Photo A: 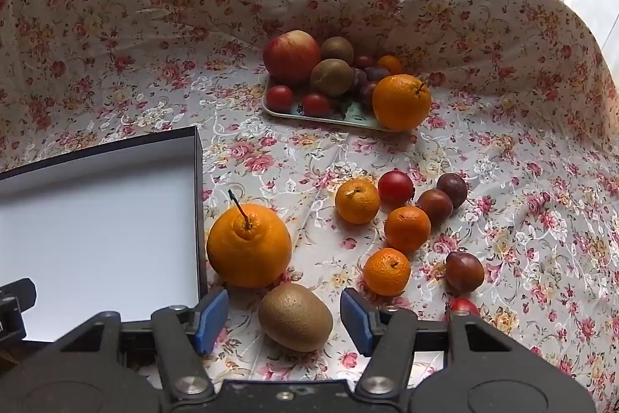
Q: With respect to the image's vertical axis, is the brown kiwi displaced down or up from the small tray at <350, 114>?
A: Down.
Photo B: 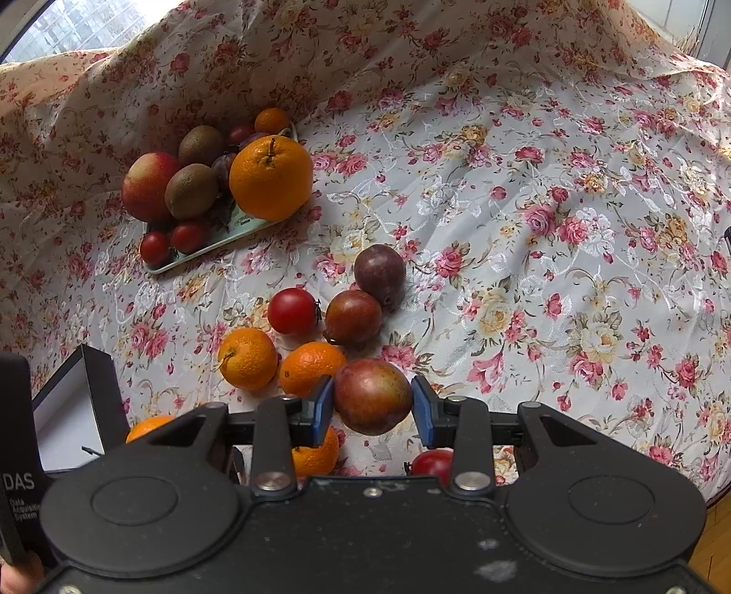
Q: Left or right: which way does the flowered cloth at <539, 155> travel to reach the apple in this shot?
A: Left.
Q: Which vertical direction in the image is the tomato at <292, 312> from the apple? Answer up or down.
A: Down.
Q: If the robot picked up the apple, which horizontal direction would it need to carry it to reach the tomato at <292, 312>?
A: Right.
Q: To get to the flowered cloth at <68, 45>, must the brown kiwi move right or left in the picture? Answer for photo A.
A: Left.
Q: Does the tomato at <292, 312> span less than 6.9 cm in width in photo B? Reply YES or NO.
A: YES.
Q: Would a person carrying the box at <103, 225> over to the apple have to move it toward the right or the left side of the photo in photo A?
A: Right.
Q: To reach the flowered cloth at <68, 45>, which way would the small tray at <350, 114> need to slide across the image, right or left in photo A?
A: Left.
